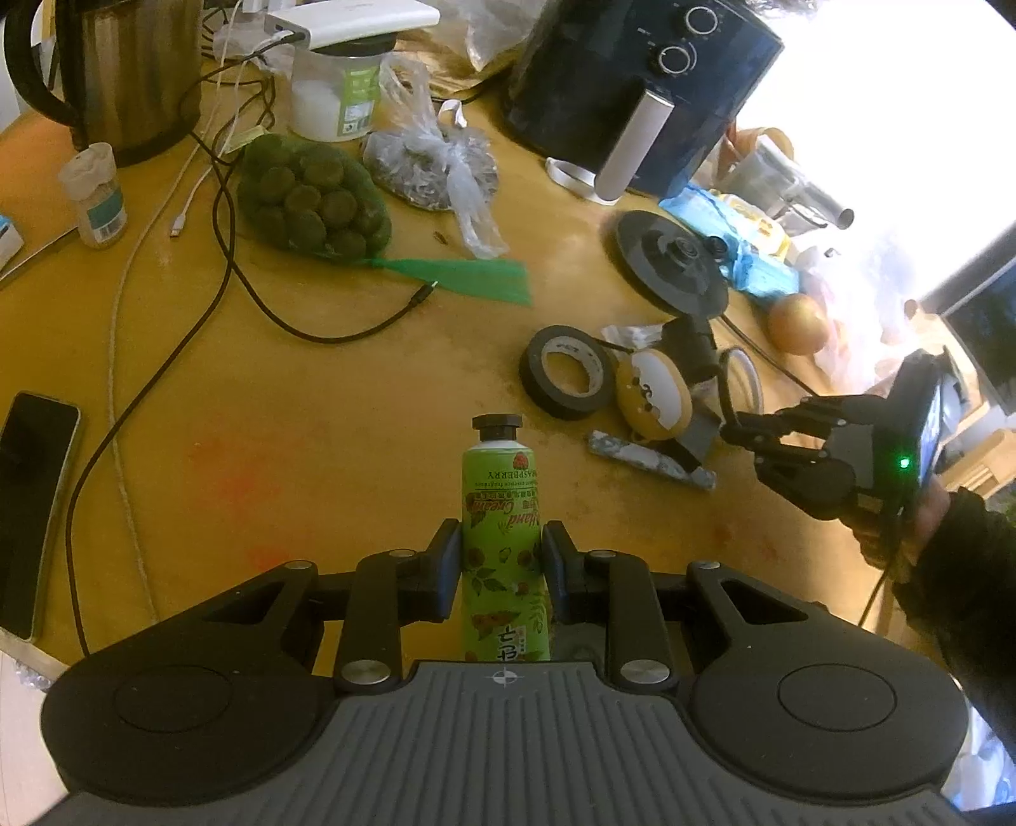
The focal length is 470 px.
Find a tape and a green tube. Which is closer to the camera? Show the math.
Tape: pixel (569, 405), depth: about 33.0 cm
Green tube: pixel (502, 581), depth: about 12.9 cm
Comparison: 12.9 < 33.0
Closer to the camera: green tube
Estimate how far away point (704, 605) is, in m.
0.079
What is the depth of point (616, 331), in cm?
38.6
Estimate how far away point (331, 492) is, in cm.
26.6
